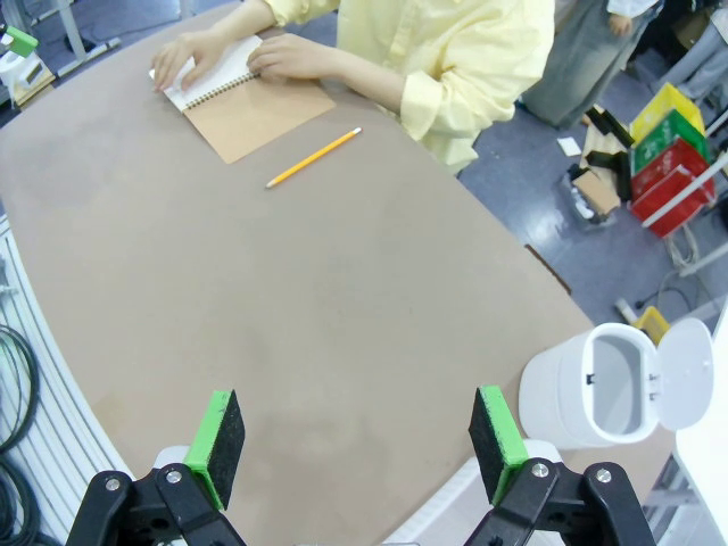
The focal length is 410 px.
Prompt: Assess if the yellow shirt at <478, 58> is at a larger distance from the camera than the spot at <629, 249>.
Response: no

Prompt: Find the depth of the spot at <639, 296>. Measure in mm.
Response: 1728 mm

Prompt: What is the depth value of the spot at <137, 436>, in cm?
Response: 40.1 cm

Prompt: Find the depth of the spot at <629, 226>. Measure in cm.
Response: 187.9 cm

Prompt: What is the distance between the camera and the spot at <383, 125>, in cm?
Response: 62.5 cm

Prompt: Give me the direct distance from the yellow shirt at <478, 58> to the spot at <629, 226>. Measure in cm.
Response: 180.9 cm

